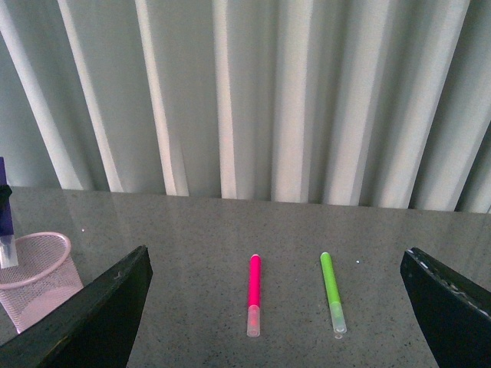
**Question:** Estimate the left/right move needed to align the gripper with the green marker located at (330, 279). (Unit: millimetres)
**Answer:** 112 millimetres right

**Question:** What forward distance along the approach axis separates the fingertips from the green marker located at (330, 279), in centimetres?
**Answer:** Roughly 23.8 centimetres

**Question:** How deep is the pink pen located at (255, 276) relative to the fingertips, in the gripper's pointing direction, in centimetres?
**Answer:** Roughly 24.3 centimetres

